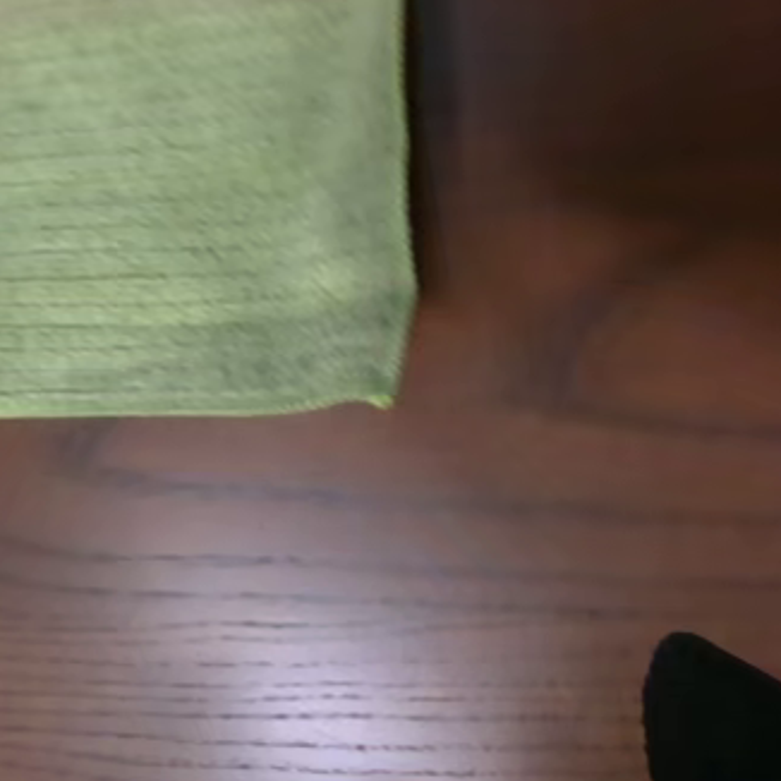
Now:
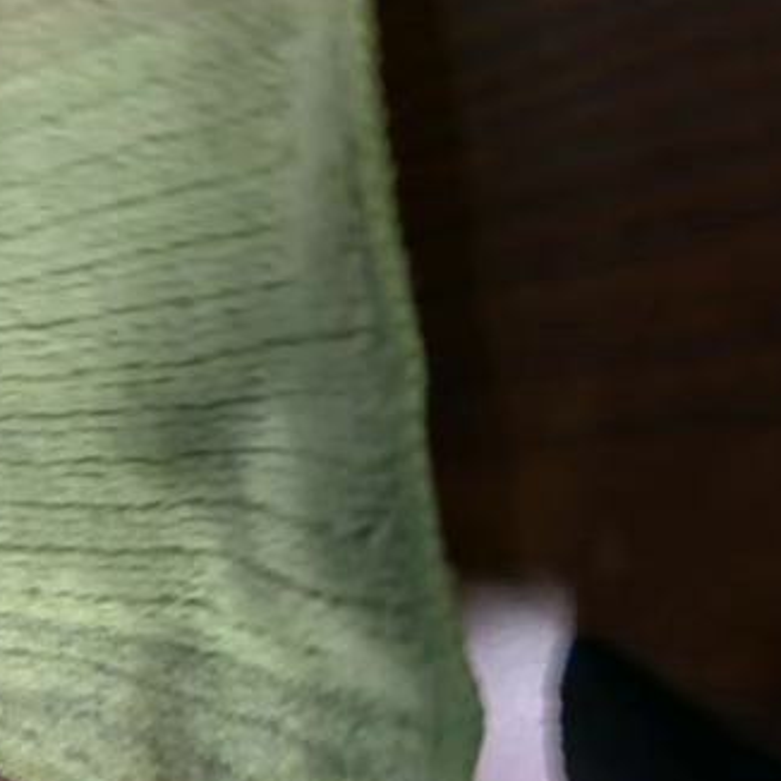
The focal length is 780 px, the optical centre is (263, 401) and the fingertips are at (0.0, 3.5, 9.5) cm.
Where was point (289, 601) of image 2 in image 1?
[317, 288]
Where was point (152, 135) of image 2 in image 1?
[267, 55]
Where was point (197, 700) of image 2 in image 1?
[252, 344]
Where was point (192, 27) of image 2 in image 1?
[298, 6]
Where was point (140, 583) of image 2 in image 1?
[222, 291]
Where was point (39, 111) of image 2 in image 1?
[203, 35]
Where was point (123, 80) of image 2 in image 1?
[257, 26]
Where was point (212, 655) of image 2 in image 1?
[262, 323]
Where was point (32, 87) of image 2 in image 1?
[202, 22]
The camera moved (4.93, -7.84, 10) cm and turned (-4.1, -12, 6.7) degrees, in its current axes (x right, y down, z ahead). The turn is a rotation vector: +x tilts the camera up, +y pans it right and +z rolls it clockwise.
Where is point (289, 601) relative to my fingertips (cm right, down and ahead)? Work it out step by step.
Same point in image 1: (317, 288)
Lens distortion: small
Without the rotation = (317, 288) rotated by (4.1, 12, -6.7) degrees = (470, 209)
Disparity in y = 209 − 601 = -392 px
Pixels from centre = 209 − 401 = -192 px
Depth = (focal length × move down − pixels from centre × move ahead) ÷ disparity = (780 × (-7.84) − (-192) × 10) ÷ (-392) = (-6115.2 − (-1920)) ÷ (-392) = -4195.2 ÷ (-392) = 10.7 cm
Right of the camera = (x − centre x) × depth ÷ focal length = (289 − 263) × 10.7 ÷ 780 = 0.4 cm
Down from the camera = (y − centre y) × depth ÷ focal length = (601 − 401) × 10.7 ÷ 780 = 2.7 cm
From the fingertips = (right, down, depth) − fingertips = (0.4, 2.7, 10.7) − (0.0, 3.5, 9.5) = (0.4, -0.8, 1.2) cm
If I closed now, would that point be between the fingertips? maybe
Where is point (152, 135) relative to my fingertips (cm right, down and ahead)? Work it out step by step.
Same point in image 1: (267, 55)
Lens distortion: small
Without the rotation = (267, 55) rotated by (4.1, 12, -6.7) degrees = (389, -29)
Disparity in x = 389 − 152 = 237 px
Pixels from centre = 389 − 263 = 126 px
Depth = (focal length × move right − pixels from centre × move ahead) ÷ disparity = (780 × 4.93 − 126 × 10) ÷ 237 = (3845.4 − 1260) ÷ 237 = 2585.4 ÷ 237 = 10.9 cm
Right of the camera = (x − centre x) × depth ÷ focal length = (152 − 263) × 10.9 ÷ 780 = -1.6 cm
Down from the camera = (y − centre y) × depth ÷ focal length = (135 − 401) × 10.9 ÷ 780 = -3.7 cm
From the fingertips = (right, down, depth) − fingertips = (-1.6, -3.7, 10.9) − (0.0, 3.5, 9.5) = (-1.6, -7.2, 1.4) cm
If I closed now, would that point be between the fingertips? no
